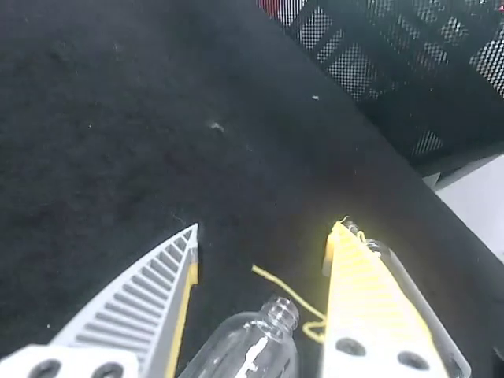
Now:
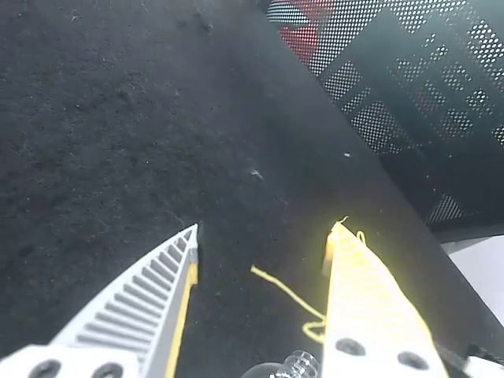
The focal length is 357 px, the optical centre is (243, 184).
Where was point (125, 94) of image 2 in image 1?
[56, 53]
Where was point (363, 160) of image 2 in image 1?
[338, 108]
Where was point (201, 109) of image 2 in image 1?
[148, 64]
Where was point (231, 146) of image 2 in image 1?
[186, 102]
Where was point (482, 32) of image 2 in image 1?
out of view
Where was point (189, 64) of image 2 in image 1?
[132, 17]
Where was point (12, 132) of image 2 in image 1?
out of view
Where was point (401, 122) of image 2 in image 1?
[377, 64]
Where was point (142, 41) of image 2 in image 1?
out of view
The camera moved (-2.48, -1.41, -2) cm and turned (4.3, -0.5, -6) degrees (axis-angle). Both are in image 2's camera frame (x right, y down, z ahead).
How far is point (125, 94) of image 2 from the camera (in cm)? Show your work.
Match in image 1: (56, 53)
Lens distortion: small
With the camera's turn undone = (56, 53) rotated by (-4.3, 0.5, 6) degrees = (78, 65)
Parallax in x = 78 - 125 = -47 px
Pixels from centre = 78 - 243 = -165 px
Depth = (focal length * move right - pixels from centre * move ahead) / parallax = (357 * (-2.48) - (-165) * (-2)) / (-47) = (-885.36 - 330) / (-47) = -1215.36 / (-47) = 25.9 cm
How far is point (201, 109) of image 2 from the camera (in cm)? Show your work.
Match in image 1: (148, 64)
Lens distortion: small
With the camera's turn undone = (148, 64) rotated by (-4.3, 0.5, 6) degrees = (165, 85)
Parallax in x = 165 - 201 = -36 px
Pixels from centre = 165 - 243 = -78 px
Depth = (focal length * move right - pixels from centre * move ahead) / parallax = (357 * (-2.48) - (-78) * (-2)) / (-36) = (-885.36 - 156) / (-36) = -1041.36 / (-36) = 28.9 cm
